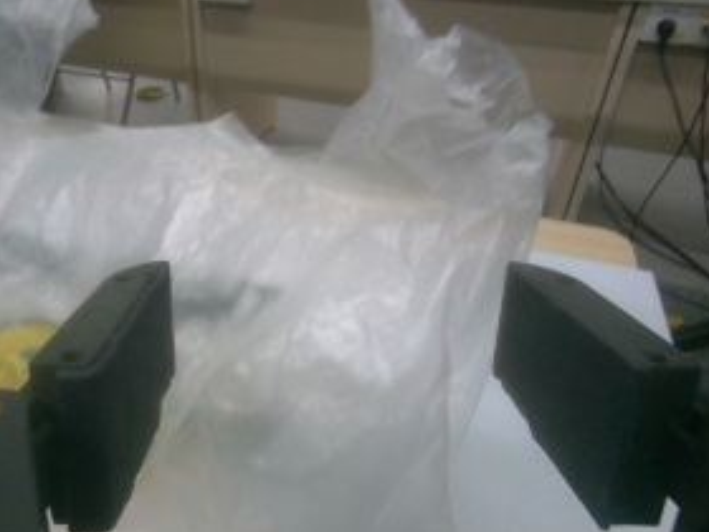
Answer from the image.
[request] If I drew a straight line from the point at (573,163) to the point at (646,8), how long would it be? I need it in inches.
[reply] Around 16.4 in, point to point.
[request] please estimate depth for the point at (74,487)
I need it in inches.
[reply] It's about 2.6 in away.
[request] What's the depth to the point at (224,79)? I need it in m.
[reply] Its depth is about 1.707 m.
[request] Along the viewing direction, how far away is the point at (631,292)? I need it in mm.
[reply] Depth: 396 mm.
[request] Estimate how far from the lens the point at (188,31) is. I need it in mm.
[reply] That's 1621 mm.
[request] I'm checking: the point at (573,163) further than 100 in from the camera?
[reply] No
